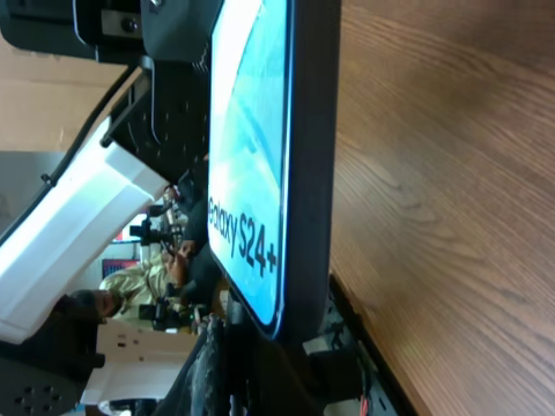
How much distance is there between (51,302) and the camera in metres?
0.291

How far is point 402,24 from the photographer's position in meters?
0.460

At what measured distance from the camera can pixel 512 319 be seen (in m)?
0.336

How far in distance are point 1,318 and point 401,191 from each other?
1.387 ft

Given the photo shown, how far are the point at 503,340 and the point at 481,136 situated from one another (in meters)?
0.184

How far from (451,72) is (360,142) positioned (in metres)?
0.166

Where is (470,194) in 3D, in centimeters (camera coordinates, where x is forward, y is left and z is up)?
(37.4, -18.4, 1.3)

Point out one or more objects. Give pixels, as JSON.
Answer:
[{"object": "screen", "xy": [254, 150]}]

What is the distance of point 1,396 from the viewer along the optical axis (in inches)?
11.43

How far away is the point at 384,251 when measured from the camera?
494mm

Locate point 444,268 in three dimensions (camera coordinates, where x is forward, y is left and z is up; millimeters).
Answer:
(404, -173, -63)

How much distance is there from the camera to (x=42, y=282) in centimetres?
27.8

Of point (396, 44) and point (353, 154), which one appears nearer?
point (396, 44)

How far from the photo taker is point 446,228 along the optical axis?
40.1 cm

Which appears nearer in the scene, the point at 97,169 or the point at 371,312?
the point at 97,169

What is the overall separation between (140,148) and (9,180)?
5.148 meters

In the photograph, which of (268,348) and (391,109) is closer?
(268,348)

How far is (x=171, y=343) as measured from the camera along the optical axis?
1.258 feet
